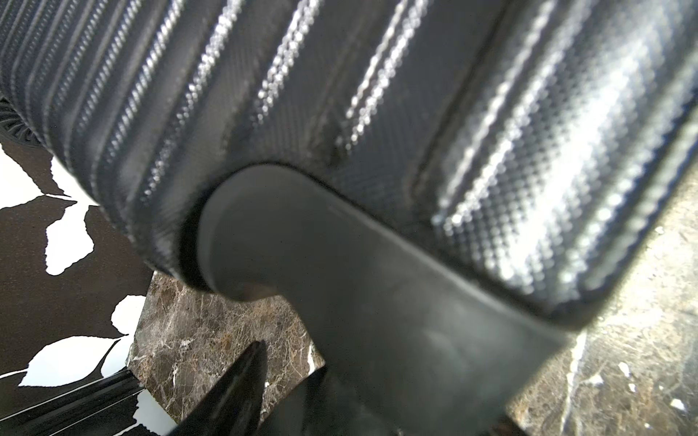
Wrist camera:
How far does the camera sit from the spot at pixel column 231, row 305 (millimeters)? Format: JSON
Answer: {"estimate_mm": 341}
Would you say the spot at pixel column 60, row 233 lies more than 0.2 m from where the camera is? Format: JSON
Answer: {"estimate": true}
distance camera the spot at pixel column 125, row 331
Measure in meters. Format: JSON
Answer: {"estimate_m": 0.410}
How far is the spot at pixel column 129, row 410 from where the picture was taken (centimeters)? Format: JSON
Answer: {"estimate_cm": 40.4}
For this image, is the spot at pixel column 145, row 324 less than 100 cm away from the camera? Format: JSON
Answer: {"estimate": true}
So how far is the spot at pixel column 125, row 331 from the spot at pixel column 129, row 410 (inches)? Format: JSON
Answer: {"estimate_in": 4.8}
